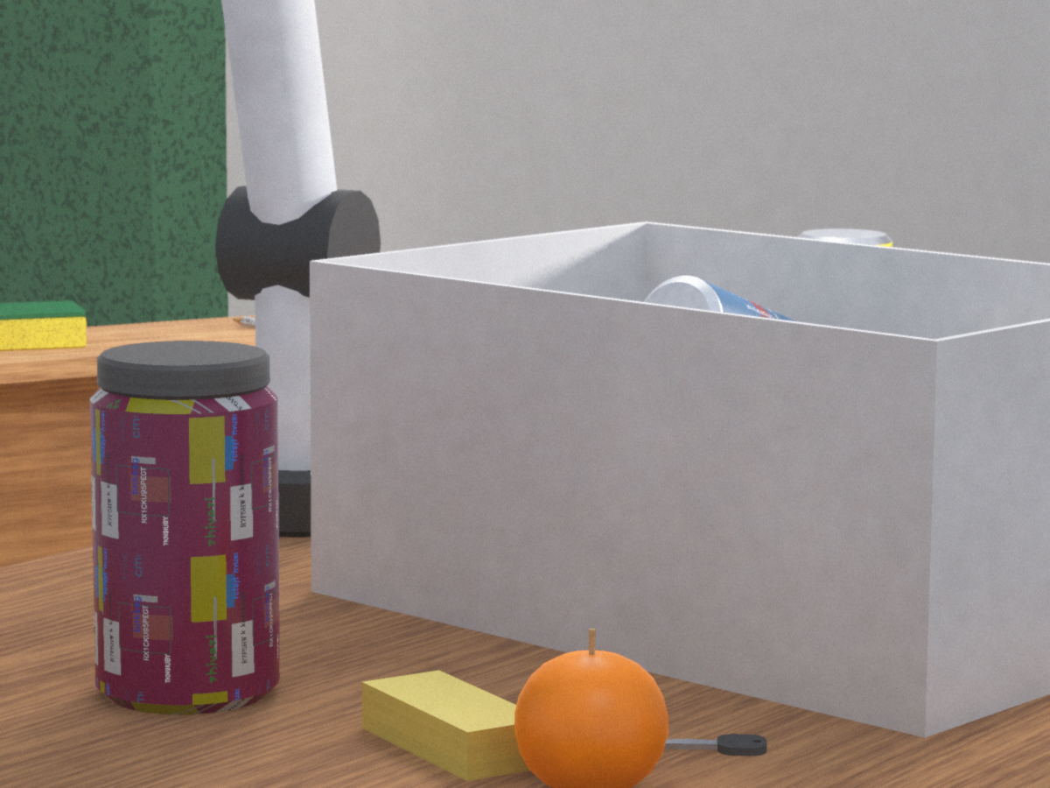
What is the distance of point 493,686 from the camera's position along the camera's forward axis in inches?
52.02

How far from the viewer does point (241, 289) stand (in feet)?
5.356

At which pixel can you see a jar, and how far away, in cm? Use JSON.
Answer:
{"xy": [185, 526], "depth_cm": 125.3}

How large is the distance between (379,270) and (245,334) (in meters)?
1.315

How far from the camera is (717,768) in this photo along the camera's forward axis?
47.24 inches

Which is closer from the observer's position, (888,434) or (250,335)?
(888,434)

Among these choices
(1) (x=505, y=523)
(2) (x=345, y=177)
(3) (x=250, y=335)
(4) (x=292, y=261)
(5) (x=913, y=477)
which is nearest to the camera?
(5) (x=913, y=477)

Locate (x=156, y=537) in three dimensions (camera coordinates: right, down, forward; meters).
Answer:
(-0.158, 0.061, 1.254)

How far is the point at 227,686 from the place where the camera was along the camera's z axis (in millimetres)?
1270

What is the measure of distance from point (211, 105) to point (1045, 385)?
8.601 ft

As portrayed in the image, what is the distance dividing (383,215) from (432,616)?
278.6cm

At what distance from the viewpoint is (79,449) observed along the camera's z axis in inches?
109.97

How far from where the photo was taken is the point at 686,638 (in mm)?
1331

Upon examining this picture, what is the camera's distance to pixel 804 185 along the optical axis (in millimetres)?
4554

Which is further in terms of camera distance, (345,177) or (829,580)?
(345,177)

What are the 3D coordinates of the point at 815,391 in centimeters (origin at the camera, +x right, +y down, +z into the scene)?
(12.5, -0.1, 126.4)

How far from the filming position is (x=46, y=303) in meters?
2.691

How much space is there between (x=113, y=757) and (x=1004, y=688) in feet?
1.276
